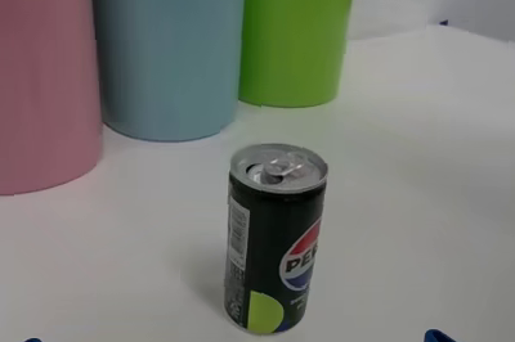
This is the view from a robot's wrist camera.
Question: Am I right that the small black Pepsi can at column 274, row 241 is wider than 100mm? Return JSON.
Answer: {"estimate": false}

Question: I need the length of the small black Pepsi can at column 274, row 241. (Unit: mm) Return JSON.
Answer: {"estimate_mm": 116}

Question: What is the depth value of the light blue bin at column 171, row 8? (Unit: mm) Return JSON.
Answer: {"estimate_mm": 445}

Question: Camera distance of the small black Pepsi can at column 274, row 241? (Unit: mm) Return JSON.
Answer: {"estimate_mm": 265}

